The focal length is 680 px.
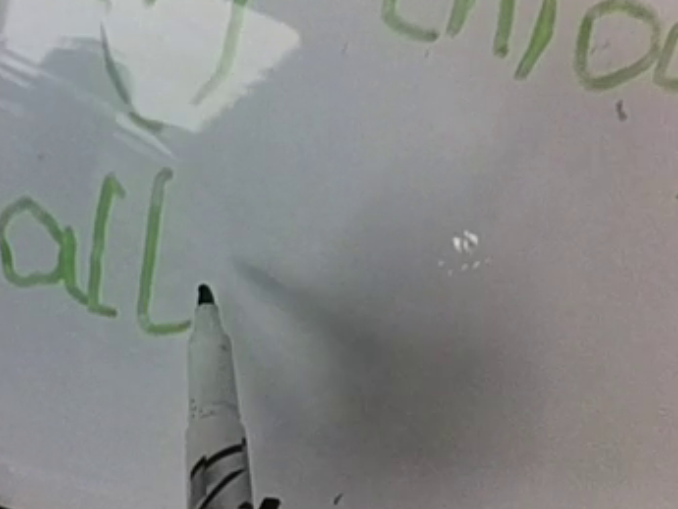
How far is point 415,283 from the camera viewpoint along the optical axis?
15.7cm

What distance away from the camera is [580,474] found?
0.570 feet

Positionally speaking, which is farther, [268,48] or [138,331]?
[138,331]

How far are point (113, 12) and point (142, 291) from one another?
0.07 meters

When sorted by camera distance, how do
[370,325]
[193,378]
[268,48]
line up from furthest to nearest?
[370,325] → [268,48] → [193,378]

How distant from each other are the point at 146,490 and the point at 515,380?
103 mm

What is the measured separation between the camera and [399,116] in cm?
14.4

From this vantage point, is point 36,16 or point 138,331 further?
point 138,331

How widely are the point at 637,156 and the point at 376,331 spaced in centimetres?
7.4

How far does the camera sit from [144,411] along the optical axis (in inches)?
6.62

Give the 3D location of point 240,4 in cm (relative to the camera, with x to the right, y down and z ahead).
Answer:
(-2.0, -5.3, 13.6)

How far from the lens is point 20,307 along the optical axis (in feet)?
0.52

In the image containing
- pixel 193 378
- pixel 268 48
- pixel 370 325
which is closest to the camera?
pixel 193 378

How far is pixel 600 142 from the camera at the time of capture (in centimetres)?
14.5

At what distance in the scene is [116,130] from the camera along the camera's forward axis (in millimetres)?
145

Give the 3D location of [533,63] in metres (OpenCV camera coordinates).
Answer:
(0.043, -0.040, 0.140)

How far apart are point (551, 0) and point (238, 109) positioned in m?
0.07

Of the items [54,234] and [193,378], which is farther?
[54,234]

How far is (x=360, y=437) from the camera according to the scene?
170 millimetres

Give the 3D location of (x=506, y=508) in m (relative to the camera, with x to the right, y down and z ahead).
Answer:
(0.048, 0.070, 0.178)

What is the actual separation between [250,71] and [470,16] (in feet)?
0.16

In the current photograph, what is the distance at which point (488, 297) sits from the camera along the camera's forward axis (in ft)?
0.52

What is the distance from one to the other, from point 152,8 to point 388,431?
117mm
